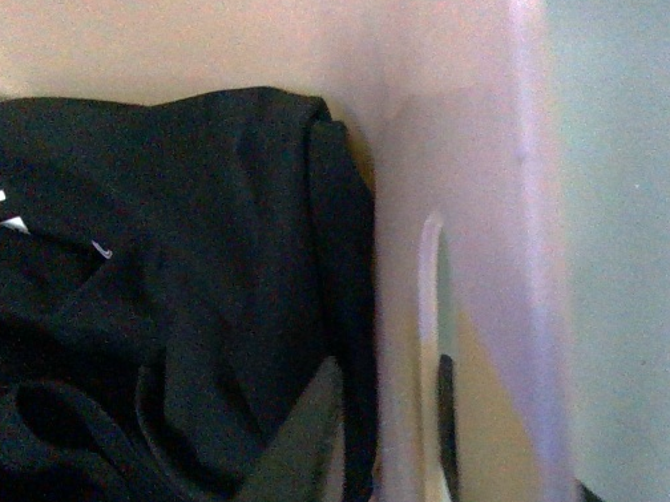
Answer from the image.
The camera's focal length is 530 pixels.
Q: Tell me the distance from the viewpoint to the spot at [165, 355].
A: About 7.5 inches from the camera.
Q: How distant is the spot at [71, 465] from the spot at [165, 355]?
A: I'd say 2.2 inches.
Q: what is distance of the spot at [271, 108] to the camera
A: It's about 7.2 inches away.
Q: What is the depth value of the spot at [12, 158]?
A: 8.2 inches.
Q: Compute the norm of the vector from the spot at [173, 161] to the spot at [31, 500].
A: Roughly 5.3 inches.
Q: Does the spot at [71, 465] lie beyond 5 inches of the camera?
A: yes
Q: Camera-to-spot at [173, 161] range?
A: Depth: 7.5 inches.
